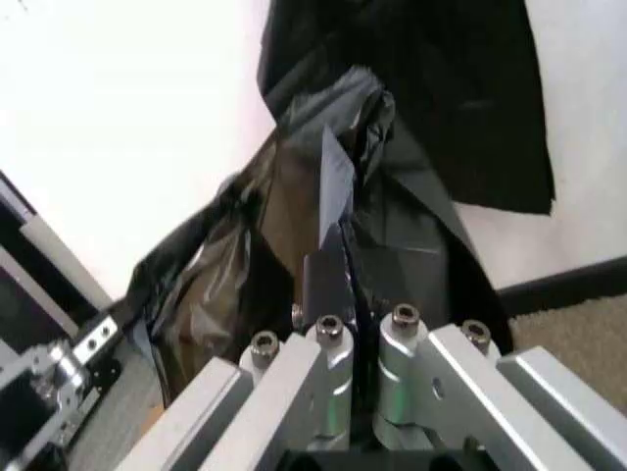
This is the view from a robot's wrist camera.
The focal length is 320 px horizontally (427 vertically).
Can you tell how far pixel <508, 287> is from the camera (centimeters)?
52.6 centimeters.
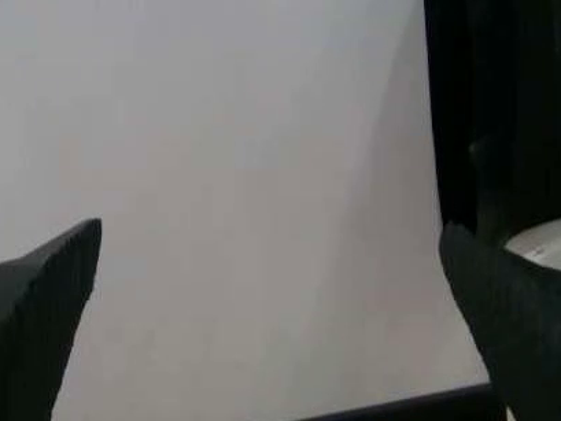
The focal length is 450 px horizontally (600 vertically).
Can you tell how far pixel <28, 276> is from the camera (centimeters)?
8.8 centimeters.
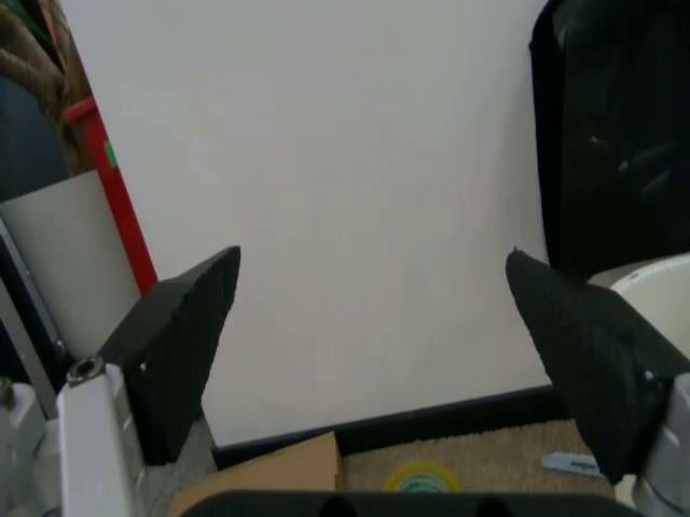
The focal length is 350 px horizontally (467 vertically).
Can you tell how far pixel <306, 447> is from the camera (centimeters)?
61.9 centimeters.
